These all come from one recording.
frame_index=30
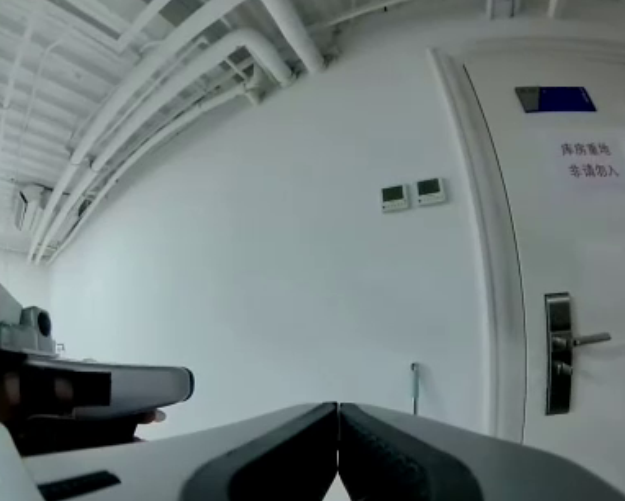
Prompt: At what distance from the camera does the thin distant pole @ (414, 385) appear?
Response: 0.606 m.

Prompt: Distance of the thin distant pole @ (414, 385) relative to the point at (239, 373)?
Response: 0.681 m.

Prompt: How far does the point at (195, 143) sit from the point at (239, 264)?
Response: 0.911 m.

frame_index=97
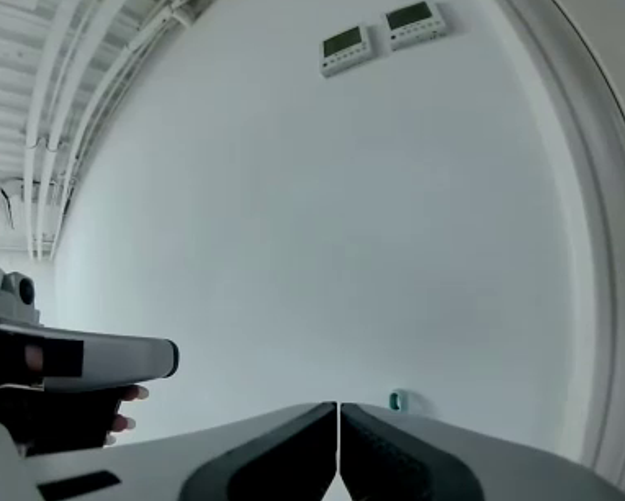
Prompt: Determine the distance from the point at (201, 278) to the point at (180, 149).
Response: 0.364 m.

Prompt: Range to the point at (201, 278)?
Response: 0.484 m.

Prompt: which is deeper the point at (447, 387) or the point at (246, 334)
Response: The point at (246, 334).

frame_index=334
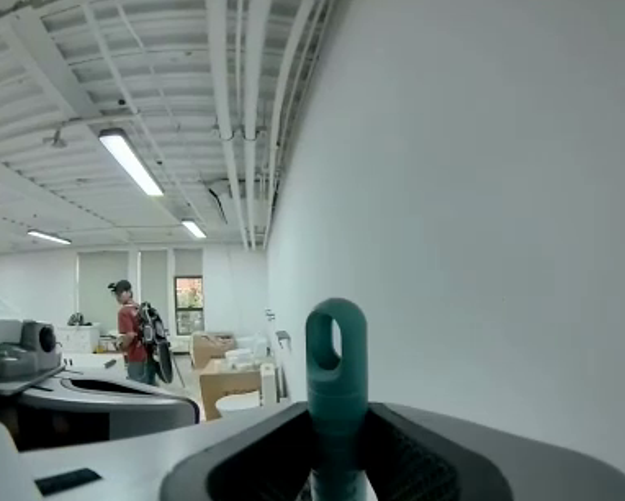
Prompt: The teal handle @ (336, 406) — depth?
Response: 0.084 m.

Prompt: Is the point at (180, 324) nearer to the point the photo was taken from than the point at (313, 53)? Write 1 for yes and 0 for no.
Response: 0

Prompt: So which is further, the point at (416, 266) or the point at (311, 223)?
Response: The point at (311, 223).

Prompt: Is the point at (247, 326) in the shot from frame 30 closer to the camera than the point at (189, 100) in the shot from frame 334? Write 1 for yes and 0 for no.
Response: 1

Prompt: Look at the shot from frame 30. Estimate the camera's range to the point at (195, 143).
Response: 1.416 m.

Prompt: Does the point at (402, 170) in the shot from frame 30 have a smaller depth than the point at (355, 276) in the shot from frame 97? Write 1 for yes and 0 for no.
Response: 0

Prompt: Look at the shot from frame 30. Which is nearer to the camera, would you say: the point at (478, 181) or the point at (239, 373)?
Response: The point at (478, 181).

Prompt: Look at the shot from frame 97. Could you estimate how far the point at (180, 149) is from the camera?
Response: 0.605 m.

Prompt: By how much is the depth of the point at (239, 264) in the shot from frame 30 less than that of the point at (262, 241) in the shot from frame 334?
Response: 3.035 m.

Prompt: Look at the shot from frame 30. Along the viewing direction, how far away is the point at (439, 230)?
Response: 0.678 m.

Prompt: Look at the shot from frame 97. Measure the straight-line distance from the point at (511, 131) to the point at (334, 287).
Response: 0.287 m.

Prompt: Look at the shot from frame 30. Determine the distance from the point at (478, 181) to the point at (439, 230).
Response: 0.190 m.

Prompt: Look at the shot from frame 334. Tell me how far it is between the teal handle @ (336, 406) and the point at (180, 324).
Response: 4.237 m.

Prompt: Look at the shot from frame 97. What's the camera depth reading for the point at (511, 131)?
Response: 0.217 m.

